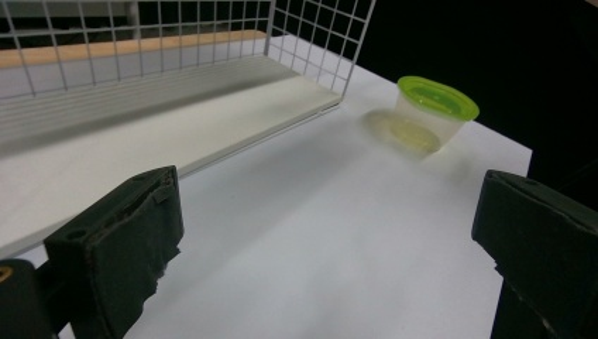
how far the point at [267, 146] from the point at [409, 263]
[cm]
17.7
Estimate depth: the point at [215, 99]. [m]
0.346
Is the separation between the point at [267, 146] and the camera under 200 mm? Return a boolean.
False
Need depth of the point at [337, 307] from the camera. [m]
0.202
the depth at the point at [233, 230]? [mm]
231
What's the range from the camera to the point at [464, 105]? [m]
0.381
